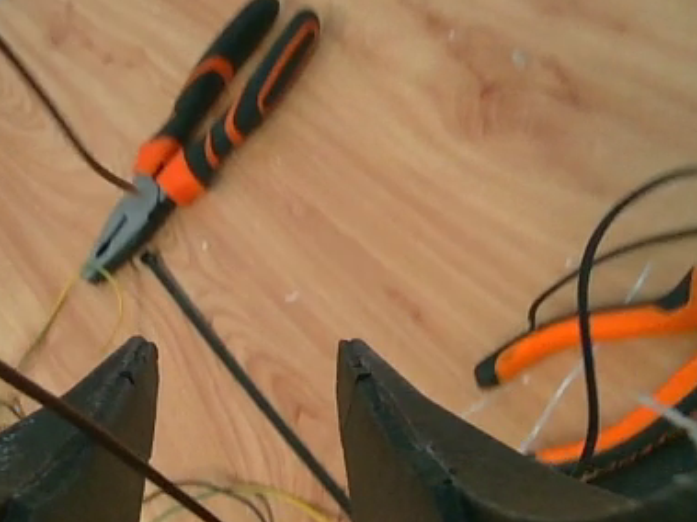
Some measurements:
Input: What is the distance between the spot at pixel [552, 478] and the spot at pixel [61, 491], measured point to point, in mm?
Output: 54 mm
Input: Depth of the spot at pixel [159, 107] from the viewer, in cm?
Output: 44 cm
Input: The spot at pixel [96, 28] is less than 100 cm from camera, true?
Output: Yes
